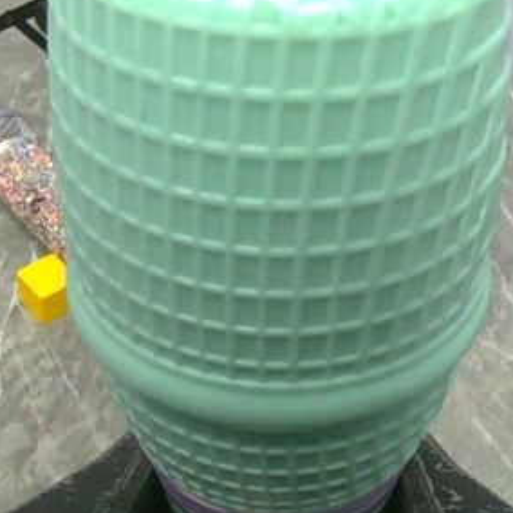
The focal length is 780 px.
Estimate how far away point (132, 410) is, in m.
0.084
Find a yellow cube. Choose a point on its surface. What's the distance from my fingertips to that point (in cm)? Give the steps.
Where the fingertips would meet: pixel (293, 416), depth: about 14.9 cm
Yellow cube: pixel (42, 288), depth: about 43.6 cm
Ahead = object depth - fingertip depth = 43.6 - 14.9 = 28.7 cm
Right of the fingertips: about -15.2 cm
Down from the fingertips: about -3.8 cm
Straight-line distance = sqrt(ahead^2 + right^2 + down^2) = sqrt(28.7^2 + (-15.2)^2 + (-3.8)^2) = 32.7 cm
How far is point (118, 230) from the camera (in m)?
0.065
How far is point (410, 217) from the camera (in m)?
0.063
